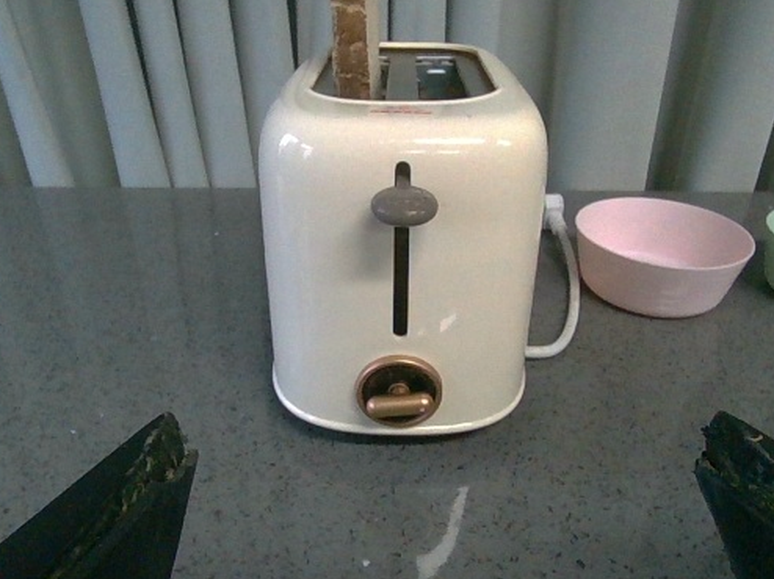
Give me the range from the camera to the toaster. I need it in centimeters. Number only.
=> 22.2
How far should the jaws open to grab the toaster in centimeters? Number only.
=> 11.7
